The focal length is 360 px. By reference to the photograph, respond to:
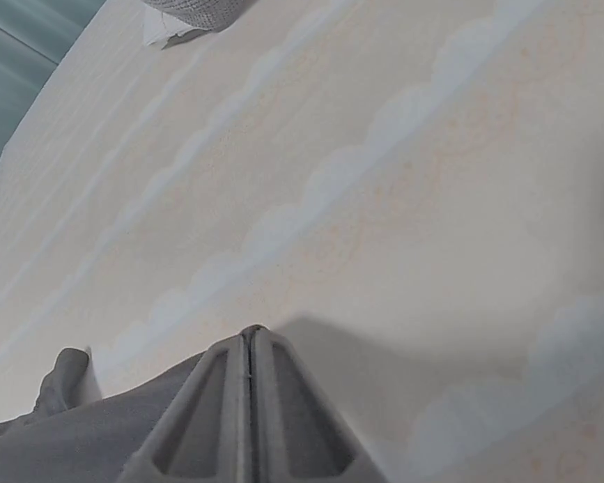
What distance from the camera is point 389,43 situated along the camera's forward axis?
0.380ft

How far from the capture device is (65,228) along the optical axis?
0.838 ft

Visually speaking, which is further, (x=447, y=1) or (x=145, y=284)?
(x=145, y=284)

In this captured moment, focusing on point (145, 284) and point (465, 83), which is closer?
point (465, 83)

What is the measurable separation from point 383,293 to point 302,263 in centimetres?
2.8

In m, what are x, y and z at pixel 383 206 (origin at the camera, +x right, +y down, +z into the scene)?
(0.023, -0.009, 0.102)

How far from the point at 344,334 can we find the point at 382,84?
79 millimetres

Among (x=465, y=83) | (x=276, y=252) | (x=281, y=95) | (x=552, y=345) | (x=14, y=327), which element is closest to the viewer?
(x=552, y=345)

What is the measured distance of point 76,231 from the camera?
0.784 ft

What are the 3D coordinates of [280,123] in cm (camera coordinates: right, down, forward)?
(-0.8, -4.6, 13.8)

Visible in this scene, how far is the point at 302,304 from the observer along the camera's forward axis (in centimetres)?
10.8

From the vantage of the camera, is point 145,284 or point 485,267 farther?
point 145,284

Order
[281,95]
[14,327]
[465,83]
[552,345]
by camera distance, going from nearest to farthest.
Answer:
[552,345]
[465,83]
[281,95]
[14,327]

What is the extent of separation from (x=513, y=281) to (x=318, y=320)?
2.01 inches

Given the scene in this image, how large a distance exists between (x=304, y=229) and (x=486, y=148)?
58 millimetres

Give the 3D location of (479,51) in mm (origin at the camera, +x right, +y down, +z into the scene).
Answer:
(55, -53, 94)

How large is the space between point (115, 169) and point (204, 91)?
95 mm

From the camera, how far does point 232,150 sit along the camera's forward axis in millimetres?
152

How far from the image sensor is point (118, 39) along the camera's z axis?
41.0 cm

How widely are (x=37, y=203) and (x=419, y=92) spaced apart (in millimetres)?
423

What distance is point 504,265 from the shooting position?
7.9 cm

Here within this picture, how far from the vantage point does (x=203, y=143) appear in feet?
0.55

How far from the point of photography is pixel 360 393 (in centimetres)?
9.1
